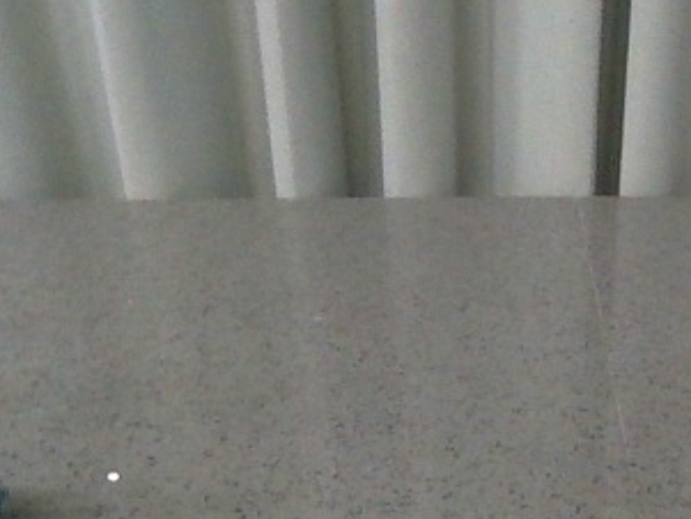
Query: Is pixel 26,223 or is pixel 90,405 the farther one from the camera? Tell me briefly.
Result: My answer is pixel 26,223.
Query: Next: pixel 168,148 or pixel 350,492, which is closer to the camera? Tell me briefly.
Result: Pixel 350,492 is nearer.
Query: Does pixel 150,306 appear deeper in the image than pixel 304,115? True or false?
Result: false
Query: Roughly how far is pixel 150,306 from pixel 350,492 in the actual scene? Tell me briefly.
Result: Best guess: 22.0cm.
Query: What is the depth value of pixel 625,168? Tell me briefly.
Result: 68.7cm, roughly.
